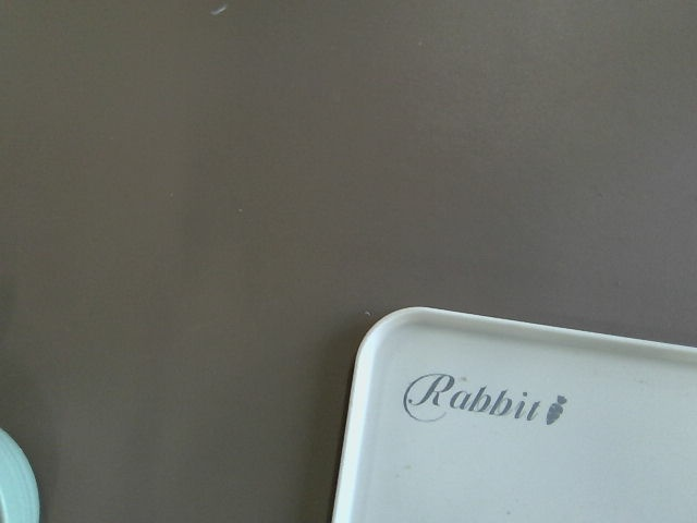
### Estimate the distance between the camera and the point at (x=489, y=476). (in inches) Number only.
10.9

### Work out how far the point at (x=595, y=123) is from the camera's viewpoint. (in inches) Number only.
11.3

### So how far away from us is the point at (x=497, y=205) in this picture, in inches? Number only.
11.4

